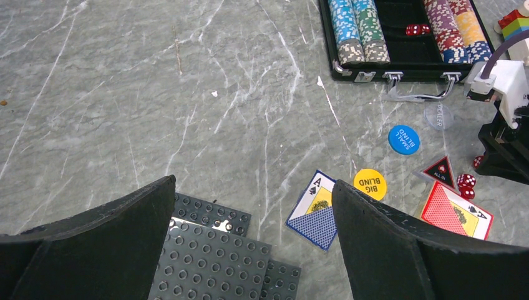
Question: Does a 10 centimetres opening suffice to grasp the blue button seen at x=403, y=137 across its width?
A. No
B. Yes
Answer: B. Yes

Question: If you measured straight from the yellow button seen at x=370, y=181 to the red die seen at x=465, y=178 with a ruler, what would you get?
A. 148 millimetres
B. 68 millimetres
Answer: A. 148 millimetres

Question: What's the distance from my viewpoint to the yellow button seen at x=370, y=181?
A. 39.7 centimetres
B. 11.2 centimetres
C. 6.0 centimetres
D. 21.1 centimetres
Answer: A. 39.7 centimetres

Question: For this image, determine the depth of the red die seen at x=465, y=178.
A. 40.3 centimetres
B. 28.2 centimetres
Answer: A. 40.3 centimetres

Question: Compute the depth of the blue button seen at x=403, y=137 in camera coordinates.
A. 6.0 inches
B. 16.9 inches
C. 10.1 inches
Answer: B. 16.9 inches

